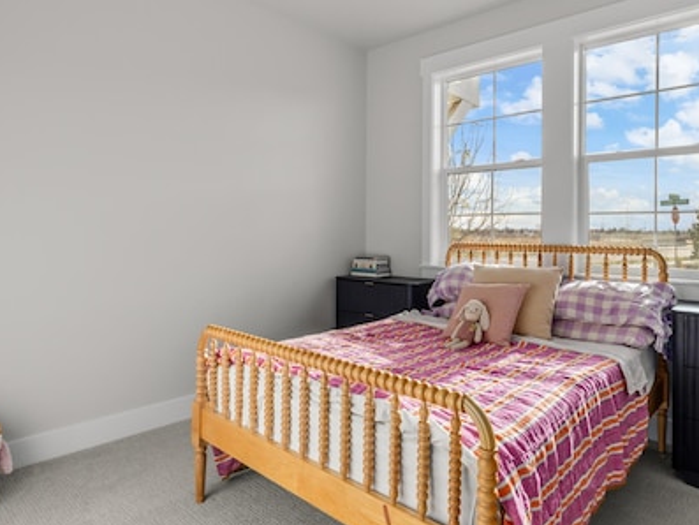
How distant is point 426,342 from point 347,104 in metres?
2.47

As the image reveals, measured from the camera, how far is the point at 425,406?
1.50 meters

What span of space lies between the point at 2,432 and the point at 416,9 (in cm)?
362

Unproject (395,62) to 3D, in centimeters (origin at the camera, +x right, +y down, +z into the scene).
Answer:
(40, -171, 430)

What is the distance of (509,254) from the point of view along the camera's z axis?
11.7 feet

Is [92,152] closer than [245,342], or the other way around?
[245,342]

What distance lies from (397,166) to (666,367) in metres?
2.47

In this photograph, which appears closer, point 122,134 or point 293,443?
point 293,443

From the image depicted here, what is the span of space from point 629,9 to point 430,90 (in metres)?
1.51

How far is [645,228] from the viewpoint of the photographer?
121 inches

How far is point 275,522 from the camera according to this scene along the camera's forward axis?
7.43 ft

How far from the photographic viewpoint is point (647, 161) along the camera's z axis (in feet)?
10.0

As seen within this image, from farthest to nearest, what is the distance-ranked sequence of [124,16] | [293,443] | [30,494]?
[124,16] → [30,494] → [293,443]

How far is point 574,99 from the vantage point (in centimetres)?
325

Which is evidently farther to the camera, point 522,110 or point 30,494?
point 522,110

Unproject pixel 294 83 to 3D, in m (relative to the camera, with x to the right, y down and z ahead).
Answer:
(-0.41, -1.39, 3.97)

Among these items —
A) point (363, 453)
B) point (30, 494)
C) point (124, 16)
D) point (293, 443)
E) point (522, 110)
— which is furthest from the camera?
point (522, 110)

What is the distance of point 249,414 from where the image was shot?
2.20 metres

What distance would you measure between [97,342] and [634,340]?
9.57ft

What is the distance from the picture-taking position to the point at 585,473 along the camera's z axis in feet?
6.18

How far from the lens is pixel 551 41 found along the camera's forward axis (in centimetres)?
329

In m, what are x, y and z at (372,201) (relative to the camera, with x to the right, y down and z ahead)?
(0.22, -0.55, 4.55)

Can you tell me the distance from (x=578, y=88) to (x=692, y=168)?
0.86 m
